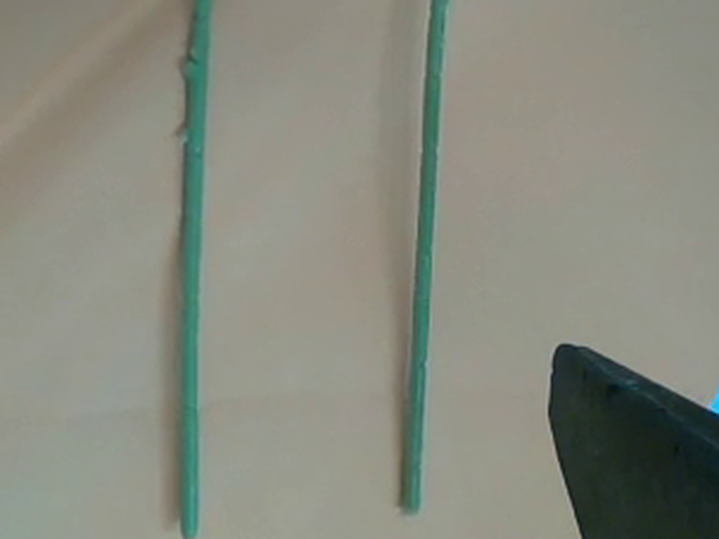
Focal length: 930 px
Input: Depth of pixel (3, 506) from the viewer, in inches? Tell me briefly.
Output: From the lens, pixel (3, 506) is about 9.2 in away.
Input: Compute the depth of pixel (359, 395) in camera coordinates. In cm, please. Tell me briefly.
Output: From the lens, pixel (359, 395) is about 29.9 cm away.
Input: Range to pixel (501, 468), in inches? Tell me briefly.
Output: The range from the camera to pixel (501, 468) is 13.4 in.
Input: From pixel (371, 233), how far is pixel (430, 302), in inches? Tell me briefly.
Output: The direct distance between pixel (371, 233) and pixel (430, 302) works out to 1.4 in.
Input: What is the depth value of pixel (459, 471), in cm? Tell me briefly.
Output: Pixel (459, 471) has a depth from the camera of 32.9 cm.
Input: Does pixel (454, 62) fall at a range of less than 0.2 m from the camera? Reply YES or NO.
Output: NO
